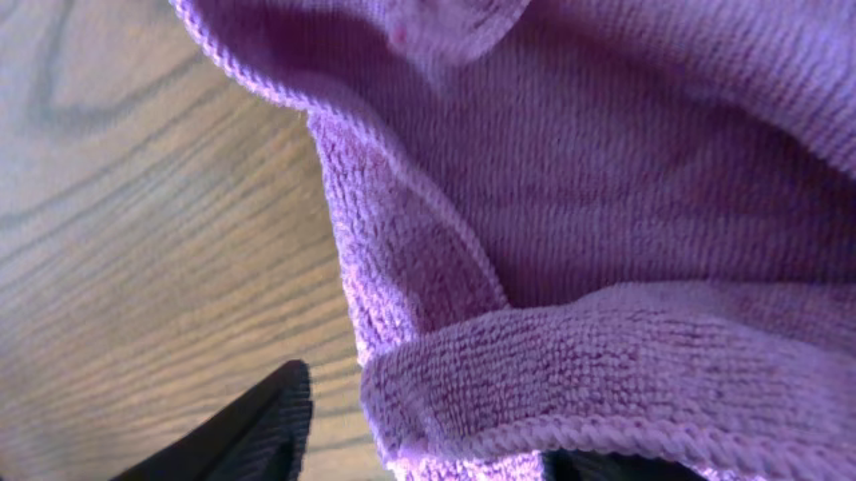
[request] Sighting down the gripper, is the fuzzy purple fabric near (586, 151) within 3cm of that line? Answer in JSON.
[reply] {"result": false}
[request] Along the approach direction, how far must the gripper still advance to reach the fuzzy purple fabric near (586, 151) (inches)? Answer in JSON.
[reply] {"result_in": 1.4}
